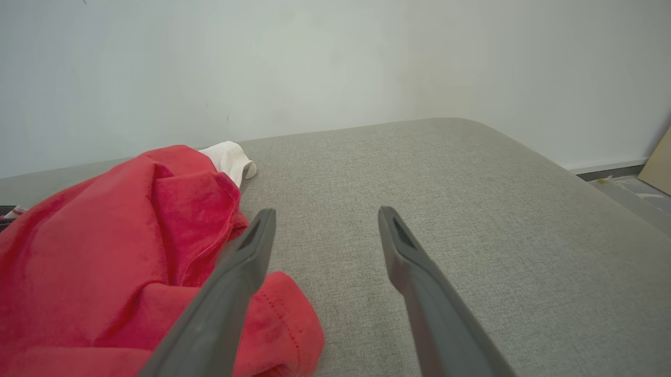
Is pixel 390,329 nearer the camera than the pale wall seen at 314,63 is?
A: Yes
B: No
A: Yes

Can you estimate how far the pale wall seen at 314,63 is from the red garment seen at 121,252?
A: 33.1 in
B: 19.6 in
B: 19.6 in

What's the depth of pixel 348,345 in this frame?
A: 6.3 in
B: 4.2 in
A: 6.3 in

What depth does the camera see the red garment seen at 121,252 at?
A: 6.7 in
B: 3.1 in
A: 6.7 in

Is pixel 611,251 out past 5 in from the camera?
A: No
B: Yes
B: Yes

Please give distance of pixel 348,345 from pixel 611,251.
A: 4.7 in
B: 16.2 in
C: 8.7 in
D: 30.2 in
C: 8.7 in

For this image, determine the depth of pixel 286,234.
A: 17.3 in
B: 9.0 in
B: 9.0 in

